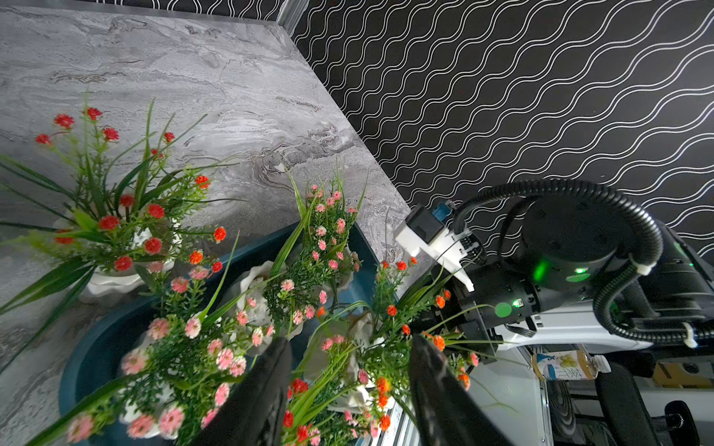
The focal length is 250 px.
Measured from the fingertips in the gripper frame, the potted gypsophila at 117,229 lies 156 millimeters left, 4 millimeters up and 80 millimeters forward.
